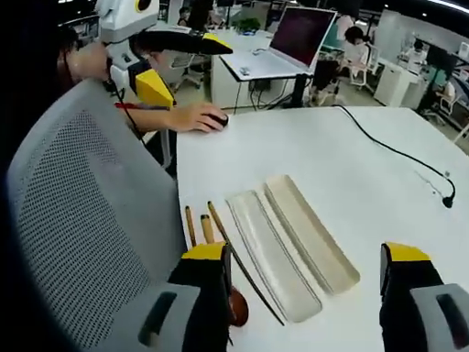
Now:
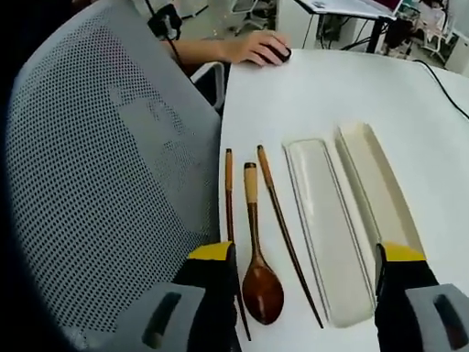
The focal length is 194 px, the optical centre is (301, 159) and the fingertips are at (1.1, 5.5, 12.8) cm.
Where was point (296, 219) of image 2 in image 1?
[245, 253]
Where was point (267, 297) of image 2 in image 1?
[237, 305]
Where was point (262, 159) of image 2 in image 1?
[212, 212]
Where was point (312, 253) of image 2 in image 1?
[263, 276]
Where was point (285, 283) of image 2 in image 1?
[247, 298]
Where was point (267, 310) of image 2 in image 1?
[239, 314]
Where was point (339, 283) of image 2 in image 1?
[287, 293]
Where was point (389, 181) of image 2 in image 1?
[310, 215]
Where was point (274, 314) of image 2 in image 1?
[244, 318]
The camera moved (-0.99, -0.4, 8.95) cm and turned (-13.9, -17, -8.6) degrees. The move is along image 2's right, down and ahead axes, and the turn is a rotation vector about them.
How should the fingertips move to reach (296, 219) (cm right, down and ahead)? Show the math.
In image 1: (245, 253)
Lens distortion: too large to triangulate
Estimated depth ≈ 21.1 cm
Right of the camera ≈ -0.5 cm
Down from the camera ≈ 6.7 cm
Offset = (right, down, depth) - fingertips = (-0.5, 6.7, 21.1) - (1.1, 5.5, 12.8) = (-1.6, 1.2, 8.3) cm
Is that point where the fingertips would close? no
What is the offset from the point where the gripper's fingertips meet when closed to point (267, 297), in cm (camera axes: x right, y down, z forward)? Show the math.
In image 1: (237, 305)
Lens distortion: too large to triangulate
Estimated depth ≈ 14.2 cm
Right of the camera ≈ -3.1 cm
Down from the camera ≈ 12.5 cm
Offset = (right, down, depth) - fingertips = (-3.1, 12.5, 14.2) - (1.1, 5.5, 12.8) = (-4.2, 7.0, 1.4) cm
Is that point where the fingertips would close? no
